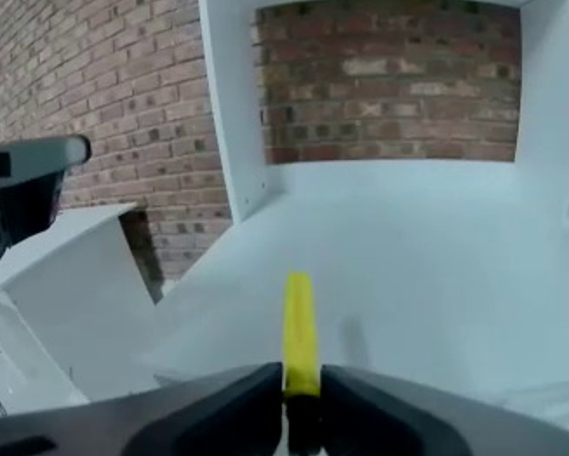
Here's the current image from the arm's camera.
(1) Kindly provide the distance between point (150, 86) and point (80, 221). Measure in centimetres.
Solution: 52.8 centimetres
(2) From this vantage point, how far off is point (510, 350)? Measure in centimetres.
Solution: 17.7 centimetres
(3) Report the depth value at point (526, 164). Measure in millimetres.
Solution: 495 millimetres
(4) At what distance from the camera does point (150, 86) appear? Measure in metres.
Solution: 0.778 metres
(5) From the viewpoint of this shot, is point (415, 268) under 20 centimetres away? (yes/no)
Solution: no
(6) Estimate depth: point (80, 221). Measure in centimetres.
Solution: 84.2 centimetres
